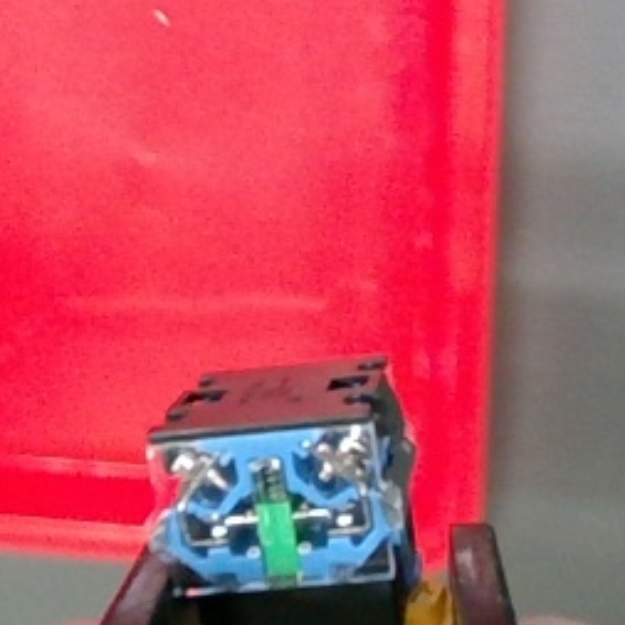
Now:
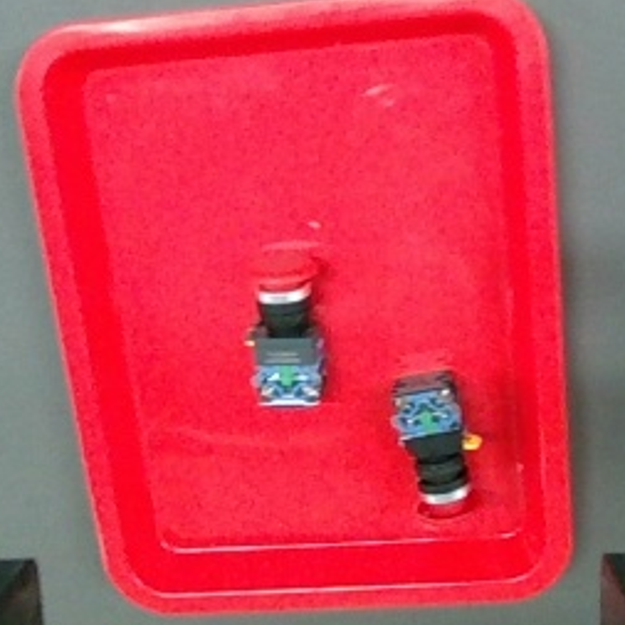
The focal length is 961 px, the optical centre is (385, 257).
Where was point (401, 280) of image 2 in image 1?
[271, 117]
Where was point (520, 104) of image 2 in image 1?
out of view
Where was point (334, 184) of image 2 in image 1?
out of view
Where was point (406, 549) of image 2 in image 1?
hidden
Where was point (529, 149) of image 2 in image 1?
out of view
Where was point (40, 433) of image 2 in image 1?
out of view
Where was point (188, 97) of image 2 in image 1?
out of view
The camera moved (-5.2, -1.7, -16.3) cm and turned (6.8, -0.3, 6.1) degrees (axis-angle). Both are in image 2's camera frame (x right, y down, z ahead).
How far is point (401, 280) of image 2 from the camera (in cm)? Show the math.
In image 1: (271, 117)
Lens distortion: small
With the camera's turn undone = (271, 117) rotated by (-6.8, 0.3, -6.1) degrees = (269, 244)
Parallax in x = 269 - 401 = -132 px
Pixels from centre = 269 - 385 = -116 px
Depth = (focal length × move right - pixels from centre × move ahead) / parallax = (961 × (-5.2) - (-116) × (-16.3)) / (-132) = (-4997.2 - 1890.8) / (-132) = -6888 / (-132) = 52.2 cm
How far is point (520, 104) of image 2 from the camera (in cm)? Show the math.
In image 1: out of view, so can't triangulate
Depth by eye ≈ 47.2 cm
